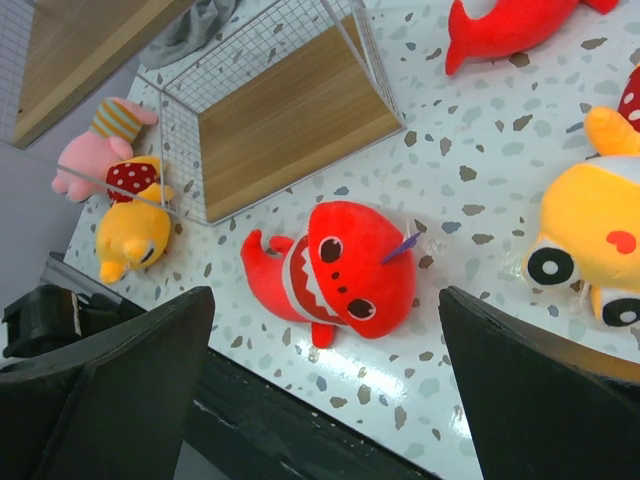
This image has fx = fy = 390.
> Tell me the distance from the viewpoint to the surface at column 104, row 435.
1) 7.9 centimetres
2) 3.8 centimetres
1
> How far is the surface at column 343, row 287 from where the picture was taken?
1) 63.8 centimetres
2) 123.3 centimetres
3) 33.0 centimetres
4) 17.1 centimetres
3
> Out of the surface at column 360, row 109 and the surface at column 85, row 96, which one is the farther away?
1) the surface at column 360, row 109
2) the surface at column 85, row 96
1
